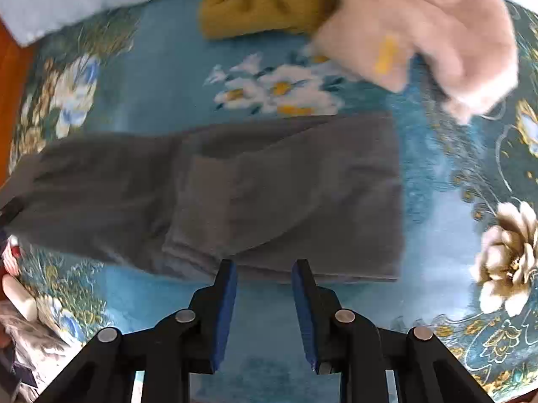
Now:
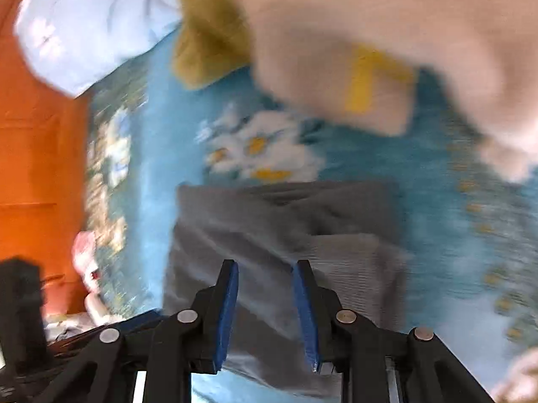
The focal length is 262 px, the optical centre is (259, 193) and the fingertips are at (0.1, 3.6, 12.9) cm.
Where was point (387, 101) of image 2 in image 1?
[396, 71]
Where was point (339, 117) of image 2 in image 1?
[367, 73]
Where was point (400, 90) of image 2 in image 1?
[403, 66]
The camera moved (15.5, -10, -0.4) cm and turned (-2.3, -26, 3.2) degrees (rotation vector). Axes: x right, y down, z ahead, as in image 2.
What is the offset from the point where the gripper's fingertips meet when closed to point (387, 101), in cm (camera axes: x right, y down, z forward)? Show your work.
Match in image 1: (396, 71)
Lens distortion: too large to triangulate
Depth ~ 15.4 cm
Right of the camera ~ 8.7 cm
Down from the camera ~ -6.2 cm
Offset = (right, down, depth) - fingertips = (8.7, -6.2, 15.4) - (0.1, 3.6, 12.9) = (8.6, -9.8, 2.5) cm
Between the fingers? no
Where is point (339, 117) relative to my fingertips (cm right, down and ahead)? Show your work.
Match in image 1: (367, 73)
Lens distortion: too large to triangulate
Depth ~ 17.4 cm
Right of the camera ~ 5.7 cm
Down from the camera ~ -5.4 cm
Offset = (right, down, depth) - fingertips = (5.7, -5.4, 17.4) - (0.1, 3.6, 12.9) = (5.6, -9.0, 4.5) cm
Between the fingers? no
